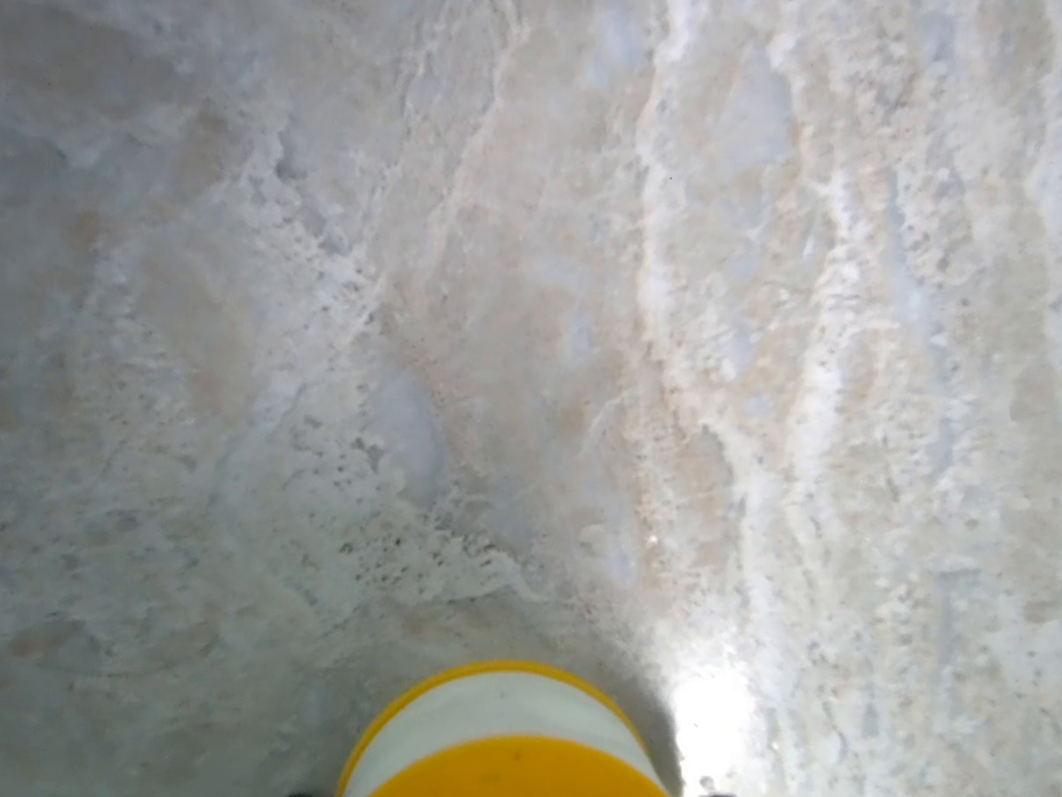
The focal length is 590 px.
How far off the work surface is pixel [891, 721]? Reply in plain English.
Relative to the work surface, the height of pixel [891, 721] is 0.0 inches.
